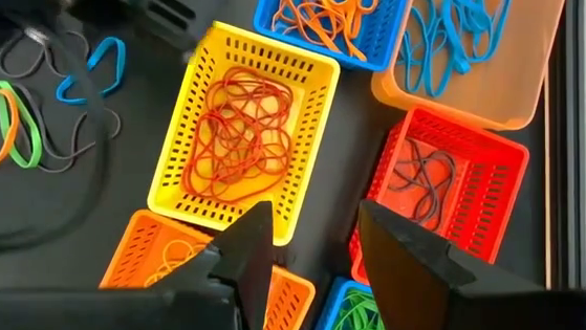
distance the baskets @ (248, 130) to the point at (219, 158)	3.7 centimeters.
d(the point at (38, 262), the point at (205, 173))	16.8 centimeters.
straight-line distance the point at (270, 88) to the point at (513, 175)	22.5 centimeters.
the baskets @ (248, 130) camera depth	31.4 centimeters.
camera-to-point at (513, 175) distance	29.9 centimeters.
